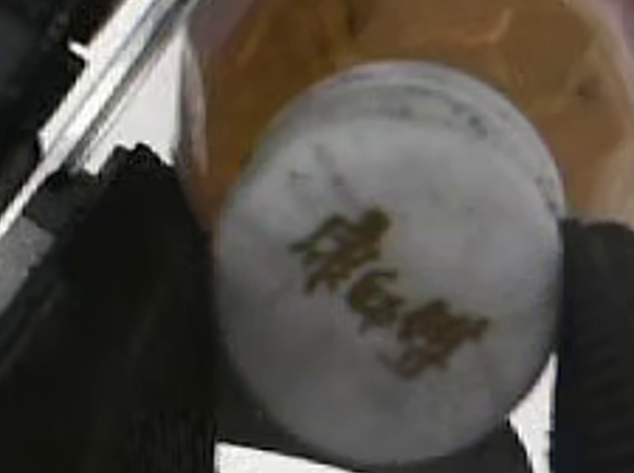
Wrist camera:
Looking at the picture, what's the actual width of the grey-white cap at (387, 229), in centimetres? 2.7cm
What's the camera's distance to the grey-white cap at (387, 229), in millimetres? 108mm
